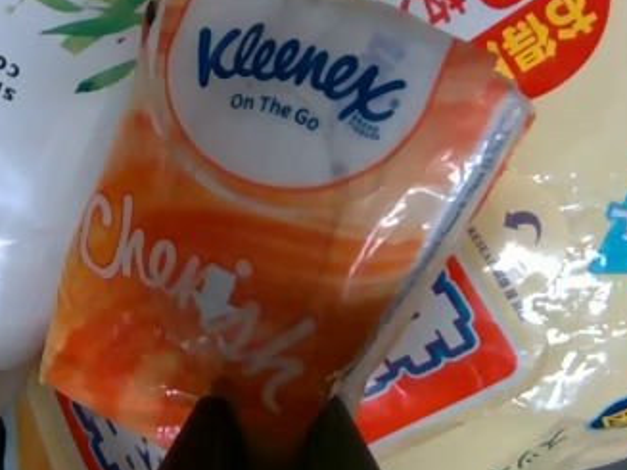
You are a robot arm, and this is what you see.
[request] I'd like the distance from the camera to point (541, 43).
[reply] Judging by eye, point (541, 43) is 10.1 centimetres from the camera.
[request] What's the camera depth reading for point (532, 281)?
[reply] The depth at point (532, 281) is 10.6 centimetres.
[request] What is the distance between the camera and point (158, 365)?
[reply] The distance between the lens and point (158, 365) is 8.4 centimetres.
